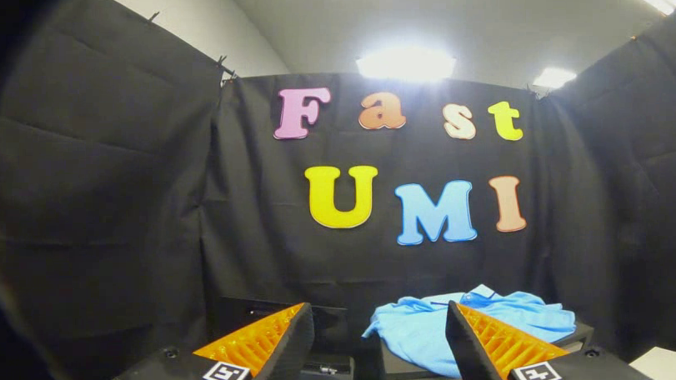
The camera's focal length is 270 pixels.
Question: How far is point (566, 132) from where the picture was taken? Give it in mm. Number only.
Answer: 1025

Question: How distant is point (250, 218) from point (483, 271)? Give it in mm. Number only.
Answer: 1046

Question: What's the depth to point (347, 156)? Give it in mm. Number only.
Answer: 1250

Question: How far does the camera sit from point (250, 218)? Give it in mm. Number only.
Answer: 1120

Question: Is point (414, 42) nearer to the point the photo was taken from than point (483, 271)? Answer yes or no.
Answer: No

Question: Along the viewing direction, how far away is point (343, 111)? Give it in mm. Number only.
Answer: 1316

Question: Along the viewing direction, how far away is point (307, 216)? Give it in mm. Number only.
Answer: 1164

